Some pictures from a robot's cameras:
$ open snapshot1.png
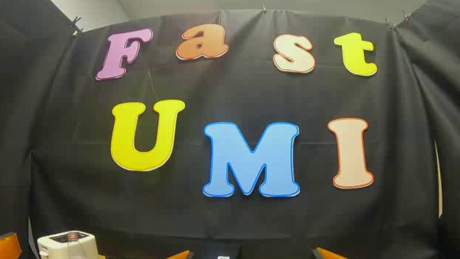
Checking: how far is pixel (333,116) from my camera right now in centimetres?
about 97.4cm
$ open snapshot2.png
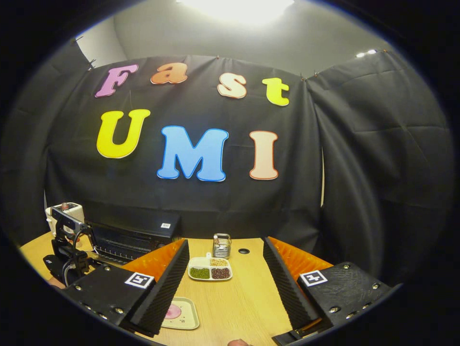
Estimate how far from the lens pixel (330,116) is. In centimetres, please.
about 101.0cm
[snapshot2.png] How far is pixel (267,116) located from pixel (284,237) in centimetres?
about 95.2cm
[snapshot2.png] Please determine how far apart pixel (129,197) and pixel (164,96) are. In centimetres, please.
about 73.8cm
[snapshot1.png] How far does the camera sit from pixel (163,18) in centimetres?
about 121.6cm
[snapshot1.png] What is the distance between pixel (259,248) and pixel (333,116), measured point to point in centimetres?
about 71.0cm
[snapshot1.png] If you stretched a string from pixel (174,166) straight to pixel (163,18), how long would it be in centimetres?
about 98.3cm
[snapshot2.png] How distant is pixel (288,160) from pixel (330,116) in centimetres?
about 64.8cm
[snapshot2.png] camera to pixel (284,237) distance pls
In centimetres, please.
about 90.3cm
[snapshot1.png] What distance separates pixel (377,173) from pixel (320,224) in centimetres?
about 36.3cm
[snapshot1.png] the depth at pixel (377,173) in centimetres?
about 85.3cm
